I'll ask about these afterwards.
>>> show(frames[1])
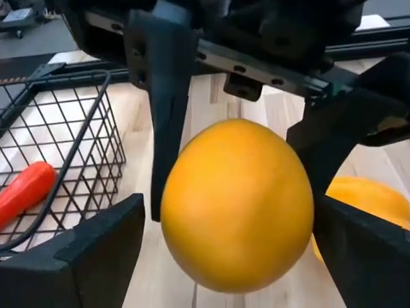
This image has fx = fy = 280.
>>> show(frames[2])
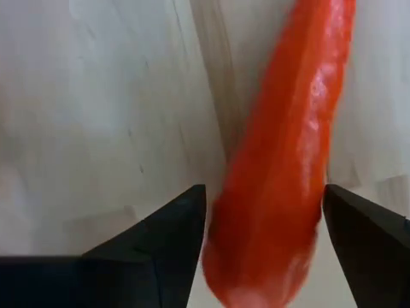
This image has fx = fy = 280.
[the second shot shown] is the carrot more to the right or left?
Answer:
Right.
